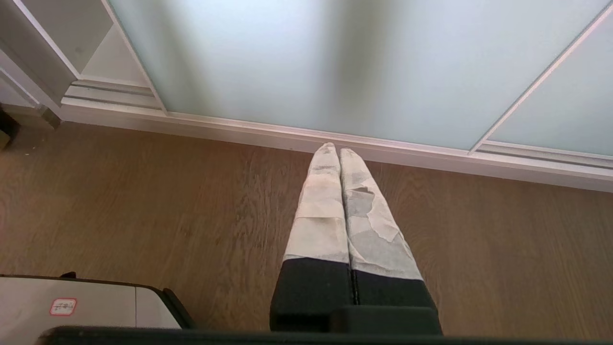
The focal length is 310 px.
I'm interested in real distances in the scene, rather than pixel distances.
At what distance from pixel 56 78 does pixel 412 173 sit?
100.7 cm

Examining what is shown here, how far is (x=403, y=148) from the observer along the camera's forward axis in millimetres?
827

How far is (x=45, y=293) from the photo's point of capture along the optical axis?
44.1 centimetres

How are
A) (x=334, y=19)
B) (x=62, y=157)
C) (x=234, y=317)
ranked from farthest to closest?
(x=62, y=157) > (x=234, y=317) > (x=334, y=19)

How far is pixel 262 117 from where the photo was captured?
0.796 meters

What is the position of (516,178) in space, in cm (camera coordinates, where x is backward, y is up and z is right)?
(-89.5, -1.2, 61.3)

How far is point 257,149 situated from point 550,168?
806 mm

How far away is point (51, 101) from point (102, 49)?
8.73 inches

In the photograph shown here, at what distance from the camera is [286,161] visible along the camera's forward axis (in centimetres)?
87.3

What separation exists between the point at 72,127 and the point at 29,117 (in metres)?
0.099

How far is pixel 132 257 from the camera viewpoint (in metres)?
0.722

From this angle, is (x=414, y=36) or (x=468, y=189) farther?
(x=468, y=189)

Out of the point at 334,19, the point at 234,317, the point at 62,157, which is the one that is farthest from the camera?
the point at 62,157

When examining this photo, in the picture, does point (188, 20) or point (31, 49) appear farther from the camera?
point (31, 49)

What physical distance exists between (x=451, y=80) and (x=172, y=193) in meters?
0.710

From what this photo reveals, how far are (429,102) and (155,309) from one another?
2.127ft

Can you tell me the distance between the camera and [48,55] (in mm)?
781

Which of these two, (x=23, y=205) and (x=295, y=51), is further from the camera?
(x=23, y=205)

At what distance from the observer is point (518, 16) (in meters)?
0.483

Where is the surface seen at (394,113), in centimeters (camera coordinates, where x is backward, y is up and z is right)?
(-72.3, 14.3, 20.3)

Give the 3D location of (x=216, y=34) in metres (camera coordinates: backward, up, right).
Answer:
(-0.585, 0.267, -0.174)

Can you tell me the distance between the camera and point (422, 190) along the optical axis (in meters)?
0.871

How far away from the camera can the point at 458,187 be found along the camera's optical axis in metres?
0.885
